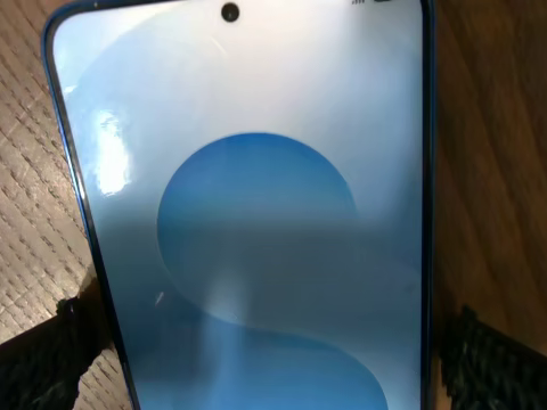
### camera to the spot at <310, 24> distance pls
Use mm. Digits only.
71

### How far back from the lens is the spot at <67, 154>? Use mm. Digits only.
77

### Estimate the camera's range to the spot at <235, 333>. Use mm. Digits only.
88

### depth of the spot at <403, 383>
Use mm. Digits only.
93

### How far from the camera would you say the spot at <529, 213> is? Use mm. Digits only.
90

